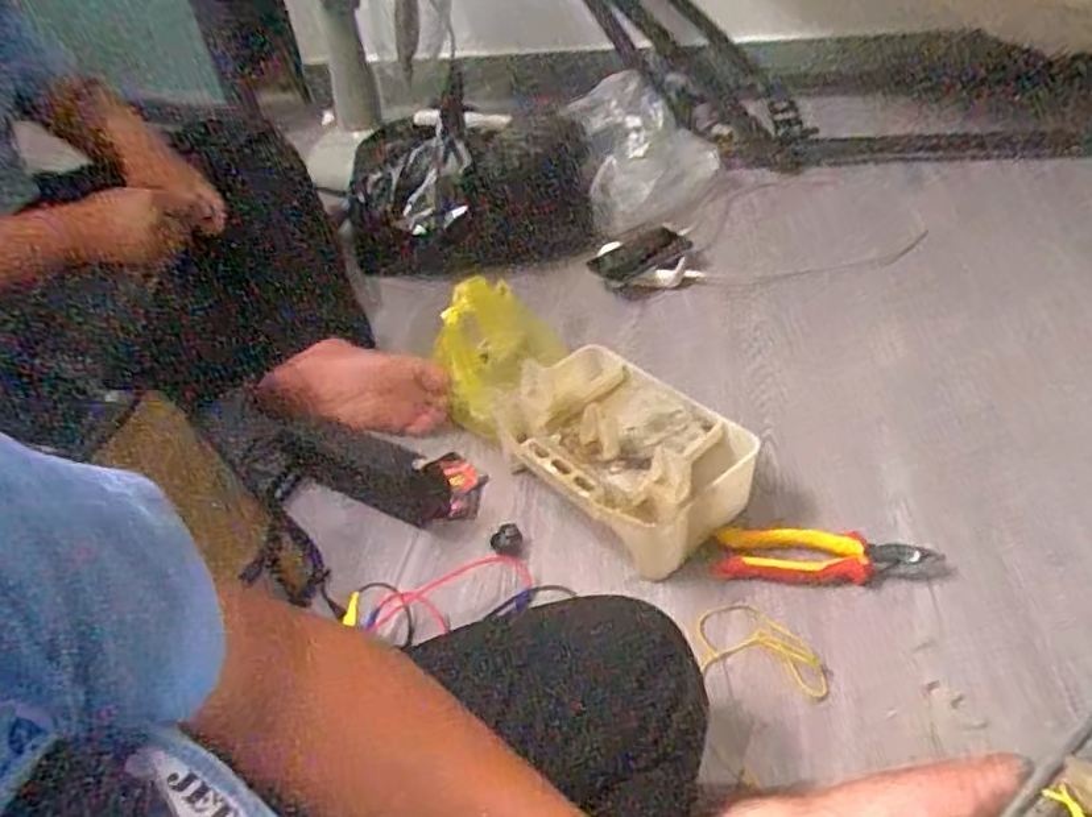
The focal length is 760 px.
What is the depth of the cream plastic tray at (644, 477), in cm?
79.5
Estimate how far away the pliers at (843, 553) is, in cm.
71.1
